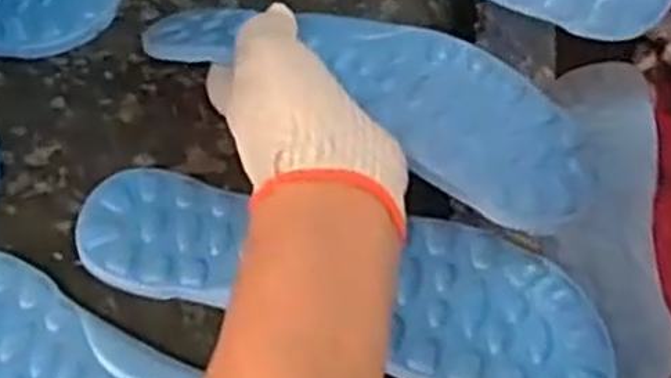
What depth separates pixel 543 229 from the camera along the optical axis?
0.447 m

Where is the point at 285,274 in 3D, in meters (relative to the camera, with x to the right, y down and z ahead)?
(-0.017, 0.029, 0.327)

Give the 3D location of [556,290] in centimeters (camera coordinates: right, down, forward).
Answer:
(10.0, 4.5, 45.7)

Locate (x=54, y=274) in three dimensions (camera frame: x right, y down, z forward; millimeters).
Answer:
(-132, 40, 448)

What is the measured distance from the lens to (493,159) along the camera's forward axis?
453 millimetres

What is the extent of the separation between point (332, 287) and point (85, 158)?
21.1 cm

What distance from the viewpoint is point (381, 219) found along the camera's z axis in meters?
0.359

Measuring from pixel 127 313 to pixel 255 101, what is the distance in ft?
0.426

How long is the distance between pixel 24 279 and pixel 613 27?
28.8cm

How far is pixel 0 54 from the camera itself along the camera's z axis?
0.512 meters

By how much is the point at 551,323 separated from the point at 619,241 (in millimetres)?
158

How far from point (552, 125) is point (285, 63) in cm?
15.8

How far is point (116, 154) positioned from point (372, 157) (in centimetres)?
17.7

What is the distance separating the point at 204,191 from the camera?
1.554 feet

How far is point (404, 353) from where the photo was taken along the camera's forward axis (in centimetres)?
43.5

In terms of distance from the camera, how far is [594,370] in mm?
437

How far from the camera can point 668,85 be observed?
2.160ft

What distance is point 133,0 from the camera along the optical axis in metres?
0.547
